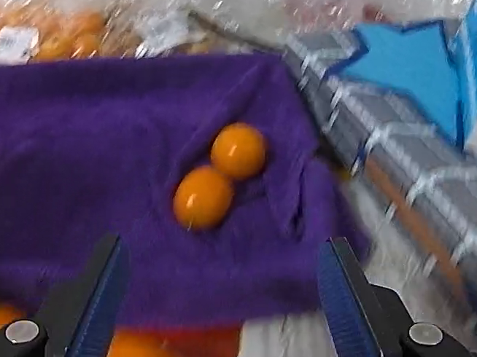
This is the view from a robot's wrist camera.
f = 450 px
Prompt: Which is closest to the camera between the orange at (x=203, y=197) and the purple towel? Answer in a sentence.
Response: The nearer to the camera, of the orange at (x=203, y=197) and the purple towel, is the orange.

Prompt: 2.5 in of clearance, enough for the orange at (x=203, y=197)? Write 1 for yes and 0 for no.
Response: 1

